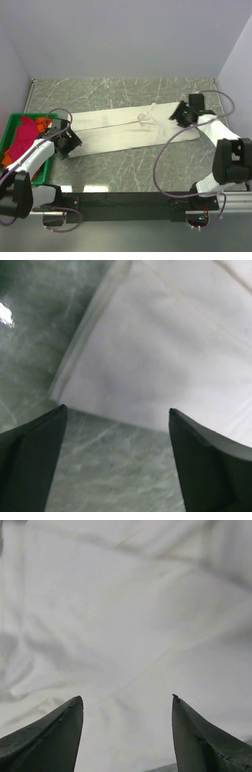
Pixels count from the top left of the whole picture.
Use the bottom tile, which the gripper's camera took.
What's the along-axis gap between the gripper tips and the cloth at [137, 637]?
Around 8.6 cm to go.
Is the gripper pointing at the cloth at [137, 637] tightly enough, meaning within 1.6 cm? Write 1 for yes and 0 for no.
0
